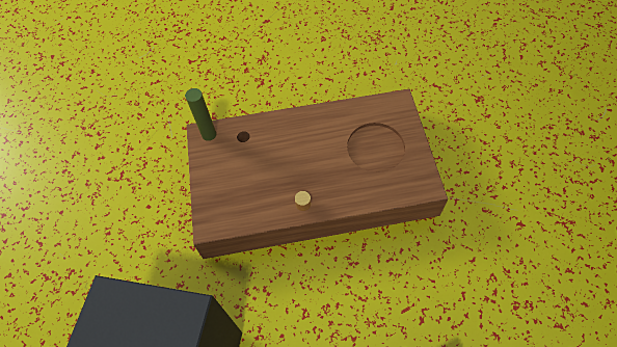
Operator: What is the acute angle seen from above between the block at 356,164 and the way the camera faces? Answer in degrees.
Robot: 84°
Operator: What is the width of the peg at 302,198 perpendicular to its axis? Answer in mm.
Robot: 10 mm
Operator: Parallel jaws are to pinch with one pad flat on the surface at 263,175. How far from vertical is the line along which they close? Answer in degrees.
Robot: 0°
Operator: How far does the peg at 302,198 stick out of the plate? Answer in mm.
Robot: 9 mm
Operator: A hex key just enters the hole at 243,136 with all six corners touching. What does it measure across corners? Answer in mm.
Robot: 9 mm
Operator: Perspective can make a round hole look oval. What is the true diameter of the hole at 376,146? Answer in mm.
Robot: 41 mm
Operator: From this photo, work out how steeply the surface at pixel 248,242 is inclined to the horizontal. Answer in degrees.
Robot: 90°
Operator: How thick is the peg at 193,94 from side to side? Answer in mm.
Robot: 11 mm
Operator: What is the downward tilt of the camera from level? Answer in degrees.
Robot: 62°
